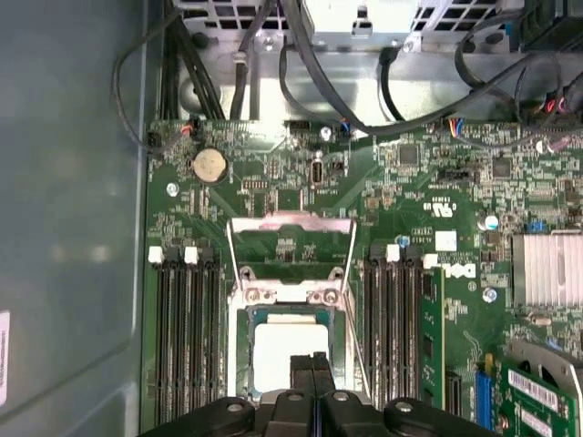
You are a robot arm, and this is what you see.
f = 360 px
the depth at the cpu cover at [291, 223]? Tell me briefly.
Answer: The cpu cover at [291, 223] sits 22.0 cm from the camera.
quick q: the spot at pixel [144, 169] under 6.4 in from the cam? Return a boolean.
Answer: false
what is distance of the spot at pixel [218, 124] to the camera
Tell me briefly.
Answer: From where the picture was taken, the spot at pixel [218, 124] is about 22.7 cm away.
